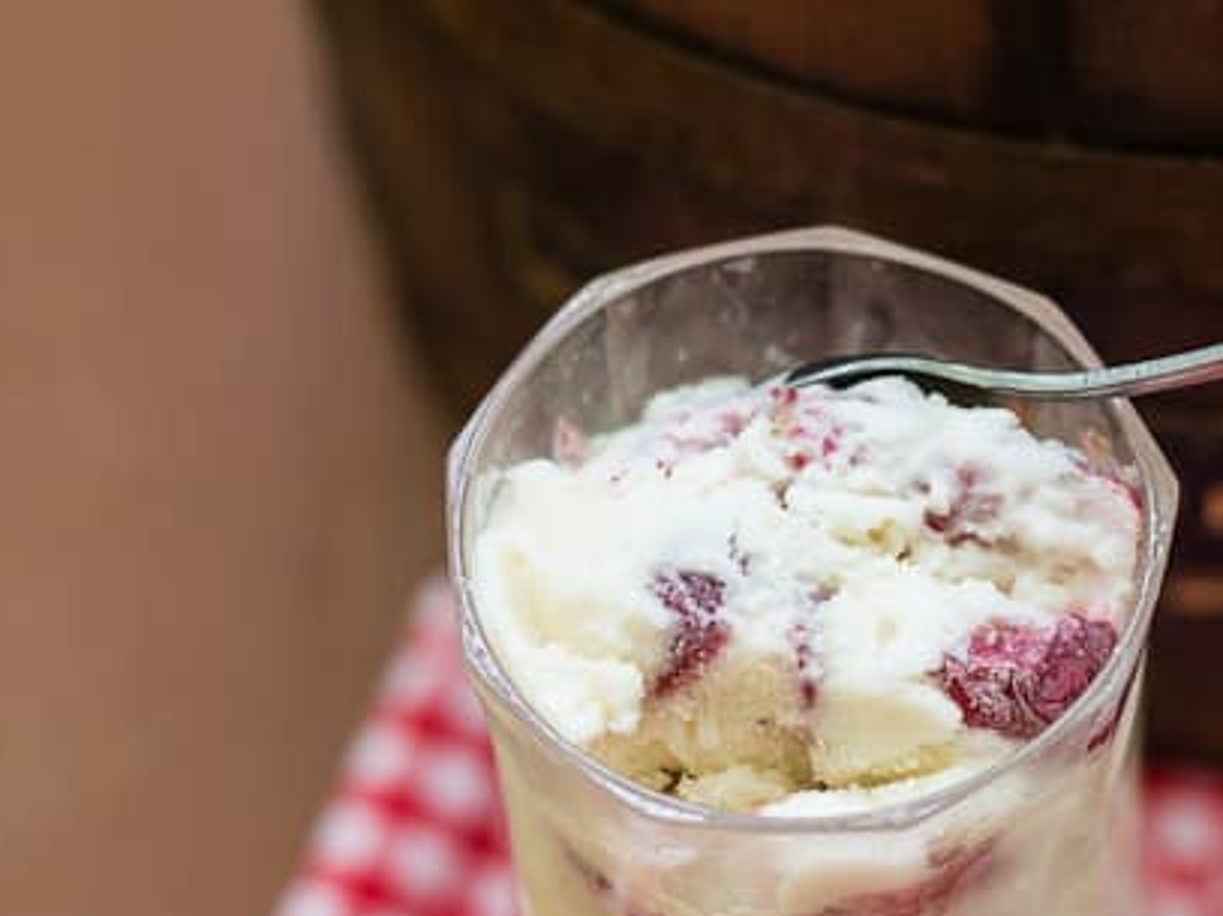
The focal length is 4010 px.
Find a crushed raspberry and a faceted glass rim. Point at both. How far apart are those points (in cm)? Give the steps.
Crushed raspberry: pixel (1026, 674), depth ≈ 40.5 cm
Faceted glass rim: pixel (848, 821), depth ≈ 39.2 cm
Difference across the image ≈ 2.3 cm
Depth difference = 40.5 − 39.2 = 1.3 cm
Distance = √(difference across the image² + depth difference²) = √(2.3² + 1.3²) = 2.6 cm
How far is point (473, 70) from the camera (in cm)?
52.6
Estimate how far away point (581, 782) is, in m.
0.401
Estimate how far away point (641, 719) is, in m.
0.409
